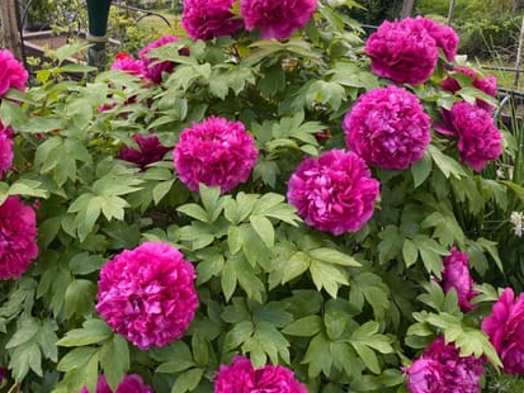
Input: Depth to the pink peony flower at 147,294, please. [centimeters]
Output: It's roughly 129.6 cm from the lens.
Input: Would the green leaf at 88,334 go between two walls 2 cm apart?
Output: no
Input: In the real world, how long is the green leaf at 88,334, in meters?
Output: It's about 0.092 m long.
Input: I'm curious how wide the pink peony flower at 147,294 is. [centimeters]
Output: Close to 15.8 cm.
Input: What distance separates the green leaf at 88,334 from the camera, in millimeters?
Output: About 1355 mm.
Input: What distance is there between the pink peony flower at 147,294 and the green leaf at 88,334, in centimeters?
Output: It comes to 14.2 cm.
